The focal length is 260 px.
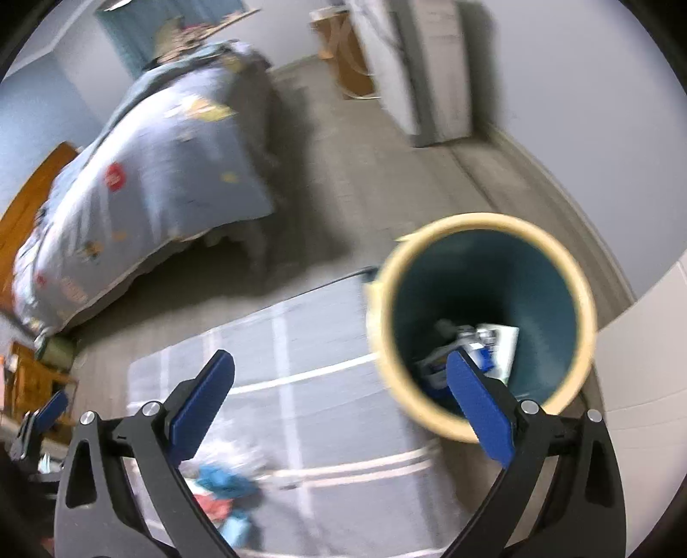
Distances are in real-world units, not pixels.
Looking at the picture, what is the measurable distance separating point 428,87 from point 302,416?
872 millimetres

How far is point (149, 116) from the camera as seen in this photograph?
1.310 feet

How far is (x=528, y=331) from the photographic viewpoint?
35.1 cm

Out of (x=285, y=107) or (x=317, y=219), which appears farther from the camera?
(x=285, y=107)

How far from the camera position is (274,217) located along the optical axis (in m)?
0.803

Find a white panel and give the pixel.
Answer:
(644, 365)

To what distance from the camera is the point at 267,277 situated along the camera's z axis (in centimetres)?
71.3

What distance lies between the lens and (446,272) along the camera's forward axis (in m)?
0.355

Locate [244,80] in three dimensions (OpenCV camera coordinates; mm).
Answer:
(-419, -875, 842)

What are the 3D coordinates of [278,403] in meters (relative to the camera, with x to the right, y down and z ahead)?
(-0.077, 0.150, 0.295)

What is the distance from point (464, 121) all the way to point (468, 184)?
28.2 cm

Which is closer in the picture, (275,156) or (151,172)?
(151,172)

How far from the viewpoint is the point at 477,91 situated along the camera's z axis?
0.635 metres

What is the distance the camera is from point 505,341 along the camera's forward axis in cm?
38.3

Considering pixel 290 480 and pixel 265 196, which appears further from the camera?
pixel 265 196

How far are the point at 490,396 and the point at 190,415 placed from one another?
9.8 cm

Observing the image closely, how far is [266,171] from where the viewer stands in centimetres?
77.7

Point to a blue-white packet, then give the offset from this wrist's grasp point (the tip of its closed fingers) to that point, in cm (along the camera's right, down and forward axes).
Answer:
(478, 348), offset (22.0, 7.0, 24.3)

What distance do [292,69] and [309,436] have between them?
10.225ft
